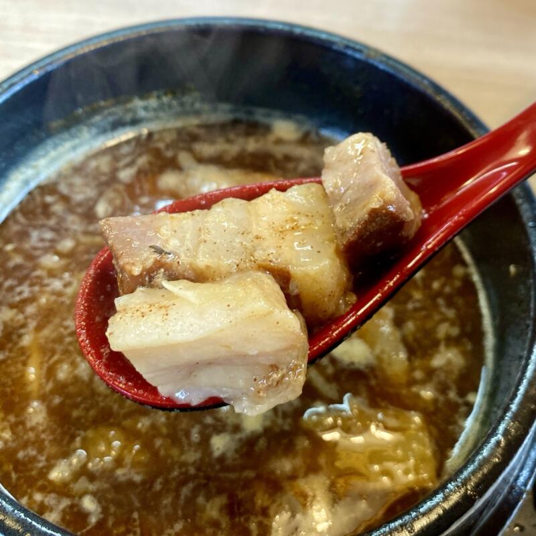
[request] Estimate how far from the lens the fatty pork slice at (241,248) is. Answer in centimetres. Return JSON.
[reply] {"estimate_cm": 14.1}
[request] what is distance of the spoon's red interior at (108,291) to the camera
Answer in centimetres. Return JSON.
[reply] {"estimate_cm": 15.2}
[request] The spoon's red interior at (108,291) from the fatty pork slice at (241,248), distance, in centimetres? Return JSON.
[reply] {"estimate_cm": 2.8}
